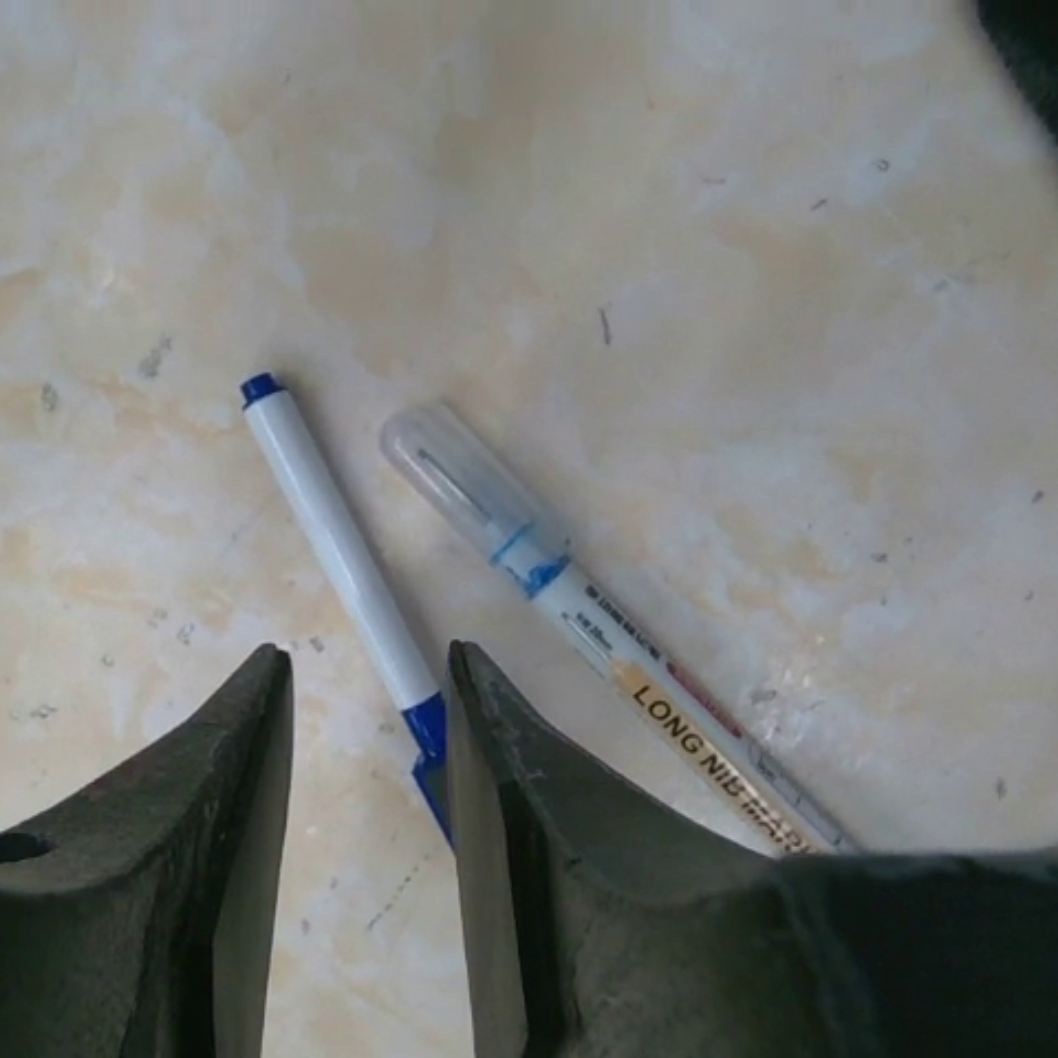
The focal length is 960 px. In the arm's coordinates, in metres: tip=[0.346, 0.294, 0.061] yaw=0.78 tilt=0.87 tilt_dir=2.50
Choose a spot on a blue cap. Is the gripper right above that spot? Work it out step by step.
Blue cap: at (261, 384)
Spot straight below the gripper: (408, 636)
Gap right in the picture: about -0.029 m
Gap up in the picture: about 0.050 m
Picture right, in the arm's axes = (cos(yaw), sin(yaw)) = (cos(0.78), sin(0.78)) = (0.711, 0.703)
Picture up, in the arm's axes = (-sin(yaw), cos(yaw)) = (-0.703, 0.711)
Move = gap right * picture right + gap up * picture up = -0.029 * (0.711, 0.703) + 0.050 * (-0.703, 0.711) = (-0.056, 0.015) m
Target = tip + move = (0.346, 0.294) + (-0.056, 0.015) = (0.290, 0.309) m
Distance to move = sqrt((-0.056)^2 + 0.015^2) = 0.058 m
Lined up (within 0.02 m)? 0.058 >= 0.02, so no
